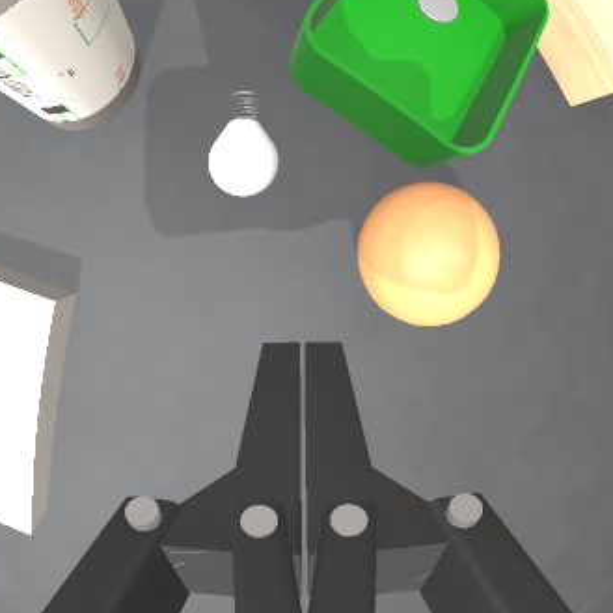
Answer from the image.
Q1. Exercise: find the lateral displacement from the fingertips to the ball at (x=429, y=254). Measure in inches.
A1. Roughly 1.7 inches right.

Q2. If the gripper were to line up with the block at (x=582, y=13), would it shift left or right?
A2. Going by the photo, right.

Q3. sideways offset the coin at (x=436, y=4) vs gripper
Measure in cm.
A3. Just about 6.9 centimetres right.

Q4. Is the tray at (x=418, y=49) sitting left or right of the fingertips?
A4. Right, judging by the image.

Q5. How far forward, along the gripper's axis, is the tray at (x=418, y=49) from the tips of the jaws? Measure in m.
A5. Looks like 0.143 metres.

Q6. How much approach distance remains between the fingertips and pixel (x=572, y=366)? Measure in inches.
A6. 3.8 inches in the pointing direction.

